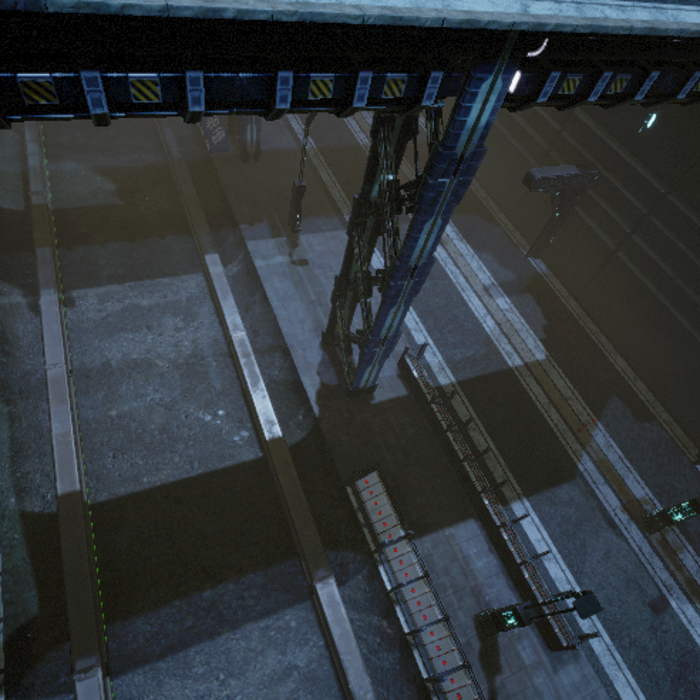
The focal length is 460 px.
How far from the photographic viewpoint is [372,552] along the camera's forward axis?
13.8m

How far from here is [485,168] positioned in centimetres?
2753

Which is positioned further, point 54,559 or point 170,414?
point 170,414

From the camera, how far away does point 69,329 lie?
17.8 meters

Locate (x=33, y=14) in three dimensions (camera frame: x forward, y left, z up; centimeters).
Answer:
(546, 368, 386)

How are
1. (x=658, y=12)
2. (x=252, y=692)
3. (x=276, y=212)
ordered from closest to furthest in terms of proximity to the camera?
1. (x=658, y=12)
2. (x=252, y=692)
3. (x=276, y=212)

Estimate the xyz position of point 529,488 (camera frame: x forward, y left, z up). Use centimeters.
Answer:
(1636, -646, -505)

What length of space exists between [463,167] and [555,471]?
12069 millimetres

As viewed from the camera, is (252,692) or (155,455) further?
(155,455)

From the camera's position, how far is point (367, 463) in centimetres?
1567

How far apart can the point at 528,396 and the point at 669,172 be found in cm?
996

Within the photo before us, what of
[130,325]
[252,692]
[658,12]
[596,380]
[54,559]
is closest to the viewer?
[658,12]

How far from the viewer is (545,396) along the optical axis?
63.0 feet

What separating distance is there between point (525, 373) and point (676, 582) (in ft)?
29.2

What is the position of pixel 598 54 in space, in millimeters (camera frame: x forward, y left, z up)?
(9075, -4518, 5353)

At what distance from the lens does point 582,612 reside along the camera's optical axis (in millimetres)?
8529

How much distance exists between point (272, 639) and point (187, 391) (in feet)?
30.0

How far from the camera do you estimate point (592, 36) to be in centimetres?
884

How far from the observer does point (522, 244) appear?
25.3 m

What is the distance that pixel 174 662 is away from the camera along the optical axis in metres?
11.9

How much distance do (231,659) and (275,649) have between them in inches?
50.2

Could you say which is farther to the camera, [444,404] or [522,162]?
[522,162]

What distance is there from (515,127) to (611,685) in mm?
24260
